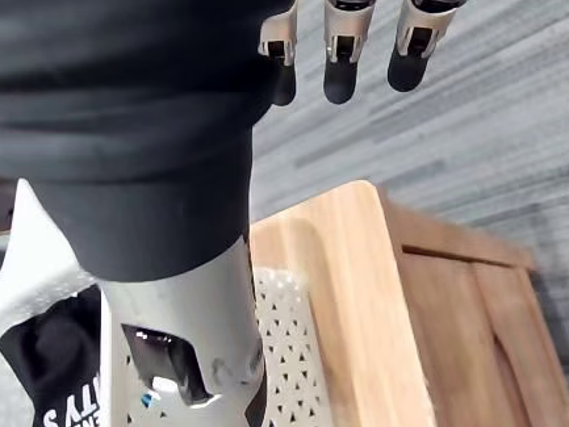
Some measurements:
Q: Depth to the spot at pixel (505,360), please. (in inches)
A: About 13.2in
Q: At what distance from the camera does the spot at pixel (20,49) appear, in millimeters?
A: About 43mm
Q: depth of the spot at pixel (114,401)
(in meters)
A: About 0.161m
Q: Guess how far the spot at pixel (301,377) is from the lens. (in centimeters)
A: About 23.0cm
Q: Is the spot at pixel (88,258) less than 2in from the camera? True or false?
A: False
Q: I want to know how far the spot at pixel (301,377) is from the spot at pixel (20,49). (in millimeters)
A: About 220mm
